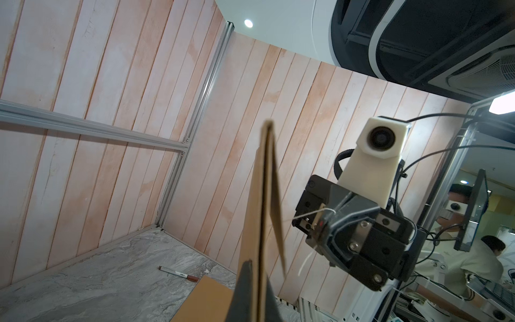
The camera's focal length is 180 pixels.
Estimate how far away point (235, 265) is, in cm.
82.3
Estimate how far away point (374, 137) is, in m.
0.175
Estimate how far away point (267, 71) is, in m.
0.824
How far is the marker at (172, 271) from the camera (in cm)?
59.6
